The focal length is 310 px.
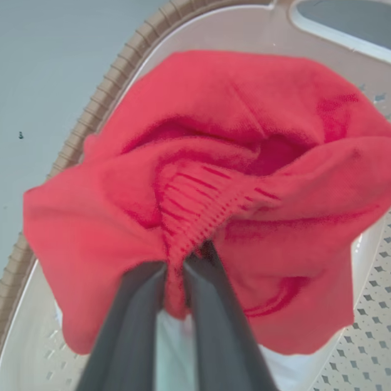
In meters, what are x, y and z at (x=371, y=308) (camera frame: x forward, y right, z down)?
(0.226, 0.130, 0.083)

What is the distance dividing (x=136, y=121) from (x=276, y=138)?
0.044m

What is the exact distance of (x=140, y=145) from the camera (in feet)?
0.316

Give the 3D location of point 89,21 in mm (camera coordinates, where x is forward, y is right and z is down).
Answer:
(329, -116, -192)

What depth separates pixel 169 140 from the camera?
0.299ft

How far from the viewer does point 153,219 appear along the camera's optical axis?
0.087 metres

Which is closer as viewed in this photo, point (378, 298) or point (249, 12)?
point (249, 12)

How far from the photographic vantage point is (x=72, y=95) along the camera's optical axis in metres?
0.324

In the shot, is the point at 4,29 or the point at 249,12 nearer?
the point at 249,12

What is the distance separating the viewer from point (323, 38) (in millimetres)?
158

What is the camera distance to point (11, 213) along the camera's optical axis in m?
0.320

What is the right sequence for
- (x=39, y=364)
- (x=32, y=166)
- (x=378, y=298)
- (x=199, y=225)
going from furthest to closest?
(x=32, y=166) > (x=378, y=298) > (x=39, y=364) > (x=199, y=225)

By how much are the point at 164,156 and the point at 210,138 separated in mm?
17

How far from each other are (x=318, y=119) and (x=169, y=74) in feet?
0.160

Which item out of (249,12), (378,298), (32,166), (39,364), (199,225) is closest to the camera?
(199,225)

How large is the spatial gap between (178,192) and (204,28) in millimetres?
118

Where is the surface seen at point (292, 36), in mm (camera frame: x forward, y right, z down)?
(163, 51, -85)

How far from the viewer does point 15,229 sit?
0.318 metres

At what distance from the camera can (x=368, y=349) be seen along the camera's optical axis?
8.30 inches

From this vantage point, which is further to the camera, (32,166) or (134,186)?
(32,166)

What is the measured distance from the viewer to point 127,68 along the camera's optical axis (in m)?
0.156

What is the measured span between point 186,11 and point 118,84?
0.165ft
